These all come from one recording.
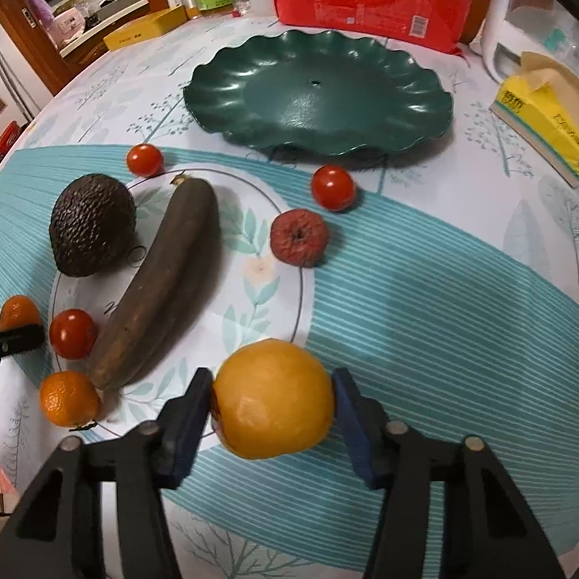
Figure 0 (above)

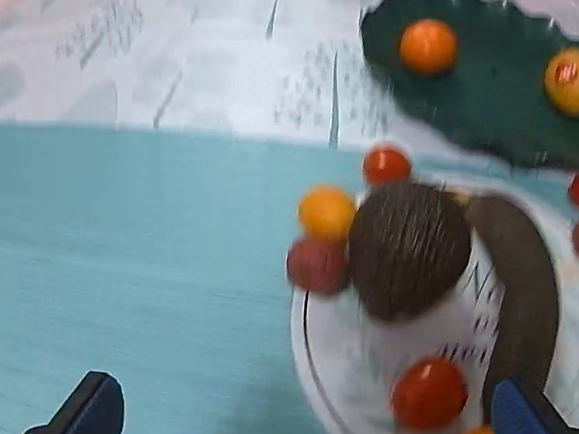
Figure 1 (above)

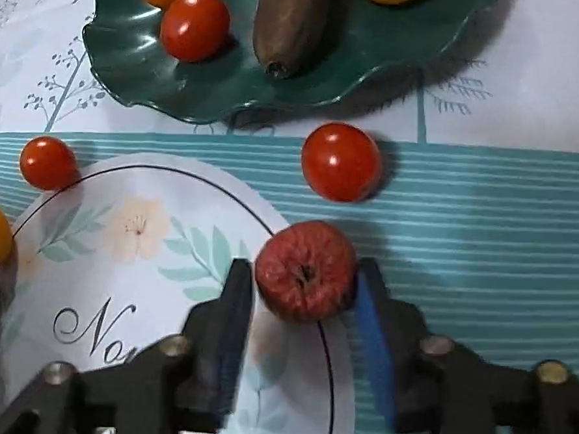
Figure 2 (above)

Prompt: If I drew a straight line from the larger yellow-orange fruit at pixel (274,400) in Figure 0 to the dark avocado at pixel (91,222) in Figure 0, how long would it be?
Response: Roughly 5.3 in.

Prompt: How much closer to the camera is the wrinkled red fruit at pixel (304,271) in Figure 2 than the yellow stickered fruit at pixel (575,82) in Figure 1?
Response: 7.9 in.

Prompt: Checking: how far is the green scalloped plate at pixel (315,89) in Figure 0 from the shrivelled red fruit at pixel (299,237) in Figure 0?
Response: Roughly 6.7 in.

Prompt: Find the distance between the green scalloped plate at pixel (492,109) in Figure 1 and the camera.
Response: Roughly 13.3 in.

